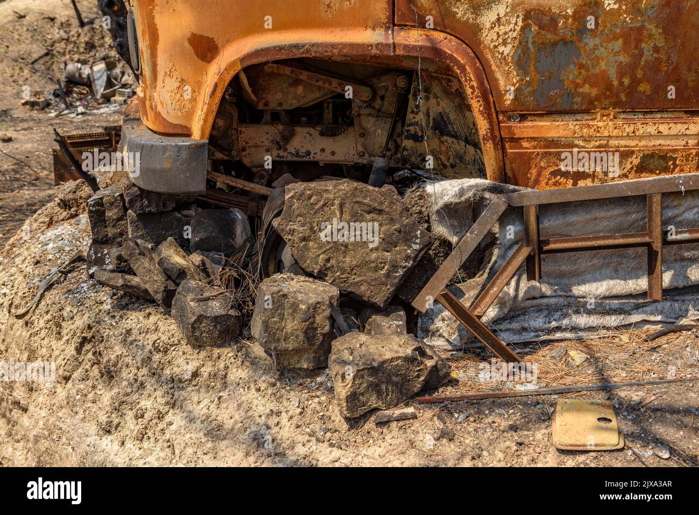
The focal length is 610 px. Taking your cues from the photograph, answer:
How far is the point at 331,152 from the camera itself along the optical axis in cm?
376

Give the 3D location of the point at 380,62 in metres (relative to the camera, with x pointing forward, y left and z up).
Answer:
(3.33, -0.17, 1.06)

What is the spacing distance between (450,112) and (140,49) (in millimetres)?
1829

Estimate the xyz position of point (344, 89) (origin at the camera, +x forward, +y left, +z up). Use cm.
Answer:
(351, 3, 96)

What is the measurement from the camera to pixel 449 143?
11.7 feet

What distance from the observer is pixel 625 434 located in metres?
2.73

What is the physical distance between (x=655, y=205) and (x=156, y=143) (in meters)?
2.68

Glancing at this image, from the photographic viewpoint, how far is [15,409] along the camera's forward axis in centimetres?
402

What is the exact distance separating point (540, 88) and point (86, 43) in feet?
34.8

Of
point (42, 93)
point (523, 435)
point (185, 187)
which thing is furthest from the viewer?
point (42, 93)

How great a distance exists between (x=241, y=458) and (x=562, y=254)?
2.04 metres

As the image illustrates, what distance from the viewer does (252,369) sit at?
322 centimetres

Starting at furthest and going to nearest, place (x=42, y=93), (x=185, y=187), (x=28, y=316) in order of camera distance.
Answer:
(x=42, y=93) → (x=28, y=316) → (x=185, y=187)

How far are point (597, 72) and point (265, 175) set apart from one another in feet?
6.49

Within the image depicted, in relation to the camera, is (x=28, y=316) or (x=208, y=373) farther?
(x=28, y=316)

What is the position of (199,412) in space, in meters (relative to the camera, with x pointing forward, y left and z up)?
(3.15, 0.77, -0.80)

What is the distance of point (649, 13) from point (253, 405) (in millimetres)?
2803

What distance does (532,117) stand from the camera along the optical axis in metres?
3.28

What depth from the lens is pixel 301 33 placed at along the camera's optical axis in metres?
3.15

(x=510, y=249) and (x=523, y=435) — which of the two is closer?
(x=523, y=435)

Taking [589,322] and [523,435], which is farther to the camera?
[589,322]

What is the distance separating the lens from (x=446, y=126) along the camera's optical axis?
139 inches

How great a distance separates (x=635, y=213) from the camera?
3.40m
